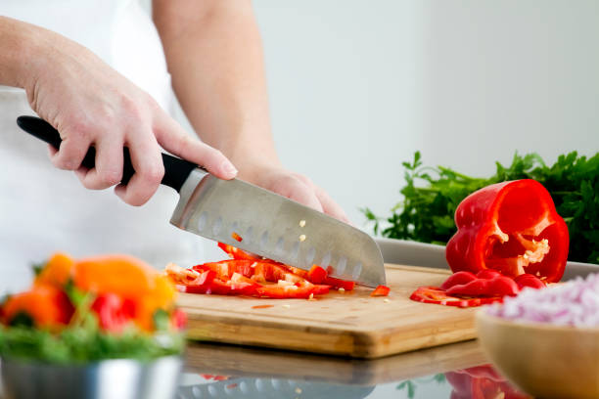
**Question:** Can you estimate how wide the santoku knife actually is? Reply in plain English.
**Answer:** Just about 4.9 cm.

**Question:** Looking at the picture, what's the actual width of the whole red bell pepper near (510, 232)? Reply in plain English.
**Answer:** Roughly 7.9 cm.

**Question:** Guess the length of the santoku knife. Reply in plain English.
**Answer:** About 30.7 cm, I think.

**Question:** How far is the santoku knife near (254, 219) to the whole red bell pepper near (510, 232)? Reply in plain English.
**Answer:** Looks like 24.2 cm.

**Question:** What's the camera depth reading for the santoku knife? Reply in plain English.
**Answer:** Maybe 95.1 cm.

